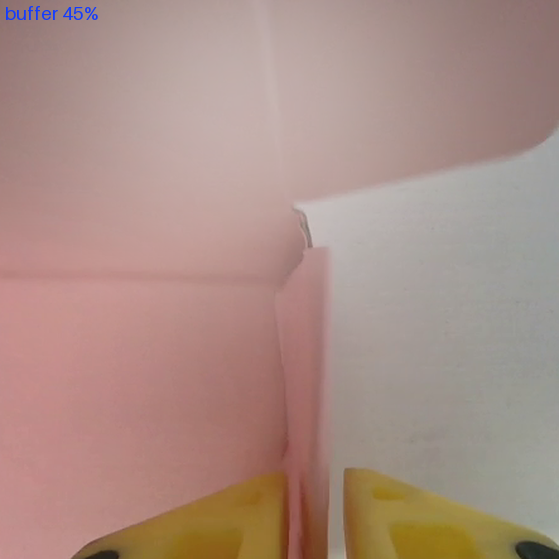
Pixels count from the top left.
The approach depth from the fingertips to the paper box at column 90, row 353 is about 1.1 inches.
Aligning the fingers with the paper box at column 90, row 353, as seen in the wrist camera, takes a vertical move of 0.5 inches up.
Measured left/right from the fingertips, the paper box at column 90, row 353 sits 2.0 inches left.
